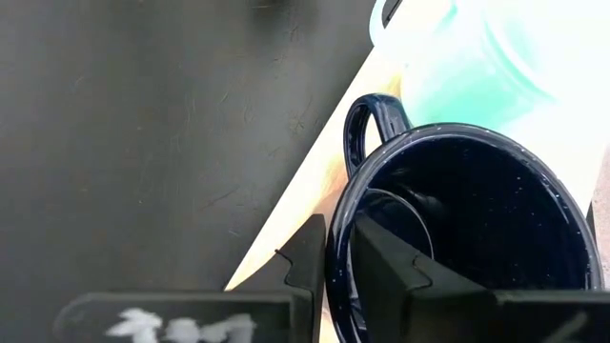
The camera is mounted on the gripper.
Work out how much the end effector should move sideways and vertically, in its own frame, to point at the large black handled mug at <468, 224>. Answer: right by 71 mm / down by 23 mm
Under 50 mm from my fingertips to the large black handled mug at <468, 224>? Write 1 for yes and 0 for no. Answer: 0
